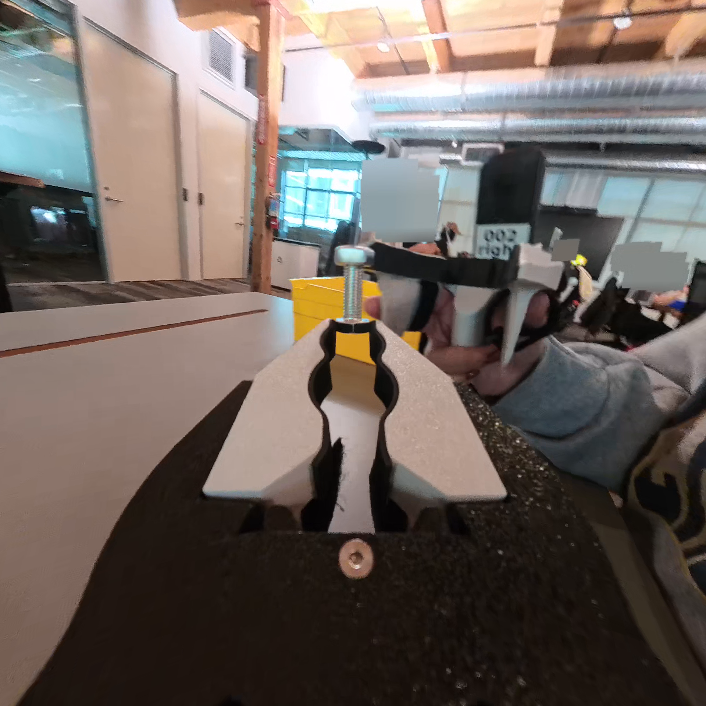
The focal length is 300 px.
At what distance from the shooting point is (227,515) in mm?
59

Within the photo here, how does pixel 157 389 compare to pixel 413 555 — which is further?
pixel 157 389

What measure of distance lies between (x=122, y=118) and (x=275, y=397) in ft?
15.222

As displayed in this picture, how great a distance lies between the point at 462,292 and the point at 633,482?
8.44 inches

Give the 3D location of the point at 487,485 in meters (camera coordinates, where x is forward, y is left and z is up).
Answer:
(0.065, -0.029, -0.029)

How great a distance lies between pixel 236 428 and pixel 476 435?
63 mm

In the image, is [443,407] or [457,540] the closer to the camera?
[457,540]

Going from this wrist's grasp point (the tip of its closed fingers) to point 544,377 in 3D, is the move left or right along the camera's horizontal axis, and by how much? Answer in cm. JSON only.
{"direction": "right", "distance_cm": 16.2}

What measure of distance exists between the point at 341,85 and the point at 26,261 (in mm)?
4398

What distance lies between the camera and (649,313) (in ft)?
12.097

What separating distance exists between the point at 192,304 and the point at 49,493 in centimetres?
51.6

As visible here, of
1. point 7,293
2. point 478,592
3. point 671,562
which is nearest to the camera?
point 478,592

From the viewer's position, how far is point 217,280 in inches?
182.56

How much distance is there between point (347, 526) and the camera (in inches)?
7.41

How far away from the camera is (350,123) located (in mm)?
4547

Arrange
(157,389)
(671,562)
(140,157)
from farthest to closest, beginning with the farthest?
(140,157)
(157,389)
(671,562)

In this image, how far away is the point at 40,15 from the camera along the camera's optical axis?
2512 millimetres

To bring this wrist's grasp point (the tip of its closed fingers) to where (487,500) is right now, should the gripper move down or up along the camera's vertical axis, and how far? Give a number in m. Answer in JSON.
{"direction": "down", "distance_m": 0.047}

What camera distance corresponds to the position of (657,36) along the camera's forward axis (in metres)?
3.195

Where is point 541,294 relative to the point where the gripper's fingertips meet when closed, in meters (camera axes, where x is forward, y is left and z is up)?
(0.027, -0.114, 0.020)

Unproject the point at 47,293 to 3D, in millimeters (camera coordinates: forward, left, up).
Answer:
(2680, 2760, 534)

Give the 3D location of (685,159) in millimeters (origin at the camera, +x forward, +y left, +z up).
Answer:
(4360, -4890, 2844)

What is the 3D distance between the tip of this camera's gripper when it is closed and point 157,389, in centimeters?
25.4

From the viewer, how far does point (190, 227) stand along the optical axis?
4.095 m

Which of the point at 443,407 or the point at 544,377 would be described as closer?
the point at 443,407

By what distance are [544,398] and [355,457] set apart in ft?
0.560

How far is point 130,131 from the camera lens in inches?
127.44
